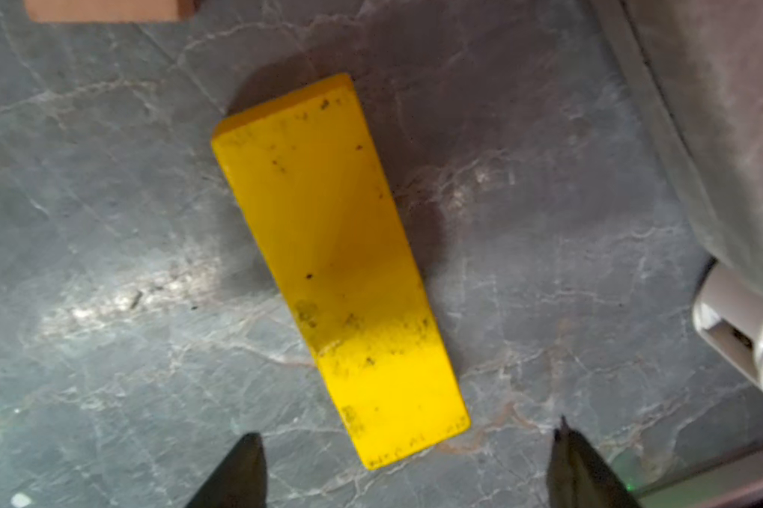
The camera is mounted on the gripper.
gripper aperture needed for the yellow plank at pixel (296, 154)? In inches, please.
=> Looks like 1.2 in.
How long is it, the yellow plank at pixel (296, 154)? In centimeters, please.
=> Somewhere around 9.0 cm.
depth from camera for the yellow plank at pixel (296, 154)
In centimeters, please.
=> I'd say 10.1 cm.
